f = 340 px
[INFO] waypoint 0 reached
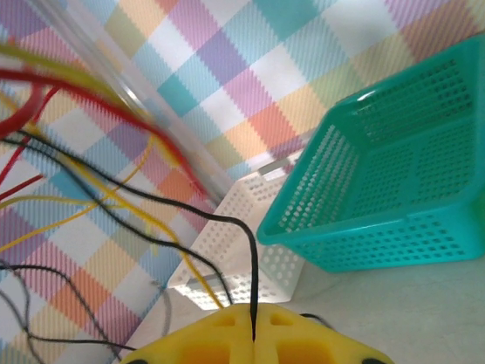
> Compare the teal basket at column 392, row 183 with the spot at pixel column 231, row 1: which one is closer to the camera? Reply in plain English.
That would be the teal basket at column 392, row 183.
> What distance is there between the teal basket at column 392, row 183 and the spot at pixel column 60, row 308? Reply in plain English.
Roughly 653 mm.
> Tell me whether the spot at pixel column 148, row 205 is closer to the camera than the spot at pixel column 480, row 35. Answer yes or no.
No
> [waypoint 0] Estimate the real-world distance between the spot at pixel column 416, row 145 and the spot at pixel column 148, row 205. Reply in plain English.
Around 609 mm, point to point.
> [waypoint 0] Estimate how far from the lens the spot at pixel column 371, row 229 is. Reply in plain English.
311 mm from the camera.
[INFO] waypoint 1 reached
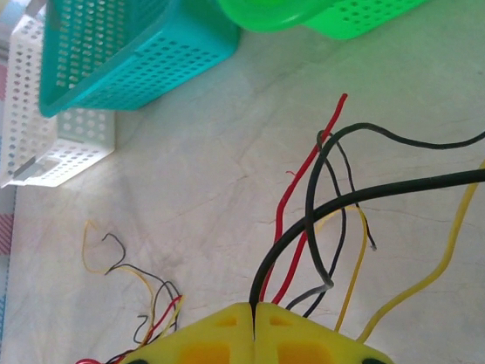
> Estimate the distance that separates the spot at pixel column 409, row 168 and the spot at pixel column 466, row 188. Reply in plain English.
About 36 mm.
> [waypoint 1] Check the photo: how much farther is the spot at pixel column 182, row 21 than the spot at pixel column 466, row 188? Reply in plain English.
It's 71 mm deeper.
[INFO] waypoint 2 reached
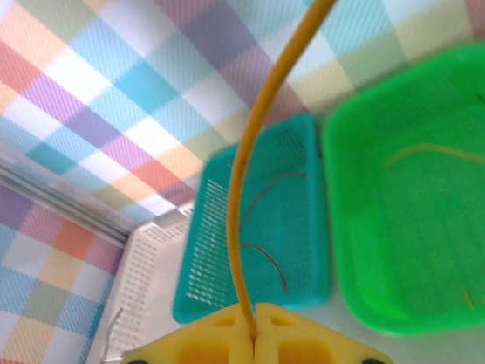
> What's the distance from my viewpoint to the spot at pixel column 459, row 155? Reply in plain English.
That's 491 mm.
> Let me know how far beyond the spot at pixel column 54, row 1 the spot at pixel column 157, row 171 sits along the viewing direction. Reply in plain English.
Close to 281 mm.
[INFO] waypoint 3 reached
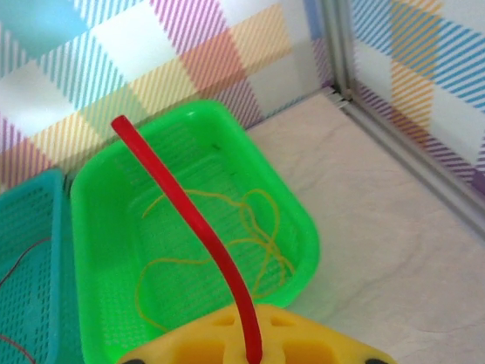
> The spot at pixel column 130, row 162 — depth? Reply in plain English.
Somewhere near 563 mm.
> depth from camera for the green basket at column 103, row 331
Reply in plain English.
Roughly 358 mm from the viewpoint.
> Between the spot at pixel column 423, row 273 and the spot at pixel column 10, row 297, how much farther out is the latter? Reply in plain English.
Estimated 183 mm.
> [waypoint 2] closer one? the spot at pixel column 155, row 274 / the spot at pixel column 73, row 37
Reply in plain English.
The spot at pixel column 73, row 37 is nearer.
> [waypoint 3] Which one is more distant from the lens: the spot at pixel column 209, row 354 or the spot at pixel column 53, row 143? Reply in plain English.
The farther one is the spot at pixel column 53, row 143.
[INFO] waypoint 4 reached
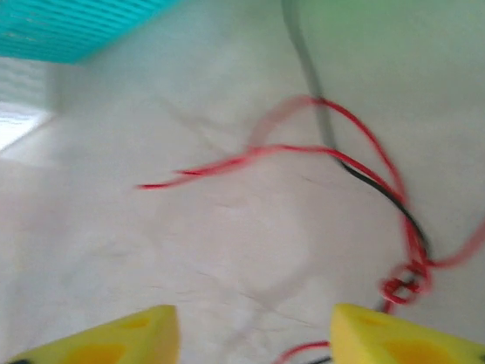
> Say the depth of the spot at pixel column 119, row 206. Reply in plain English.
About 310 mm from the camera.
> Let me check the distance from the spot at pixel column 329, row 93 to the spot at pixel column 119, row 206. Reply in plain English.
Around 208 mm.
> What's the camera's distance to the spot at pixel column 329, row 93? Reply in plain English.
That's 202 mm.
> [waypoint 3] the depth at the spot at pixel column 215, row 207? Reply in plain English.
The depth is 524 mm.
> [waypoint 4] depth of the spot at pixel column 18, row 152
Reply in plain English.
I'd say 447 mm.
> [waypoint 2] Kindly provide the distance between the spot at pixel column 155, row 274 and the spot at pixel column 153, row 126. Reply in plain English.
That's roughly 339 mm.
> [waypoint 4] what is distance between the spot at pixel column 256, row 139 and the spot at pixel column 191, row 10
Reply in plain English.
They're about 130 mm apart.
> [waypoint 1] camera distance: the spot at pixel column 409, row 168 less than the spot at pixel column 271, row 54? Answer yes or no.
Yes
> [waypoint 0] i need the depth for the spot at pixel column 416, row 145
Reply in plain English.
Its depth is about 540 mm.
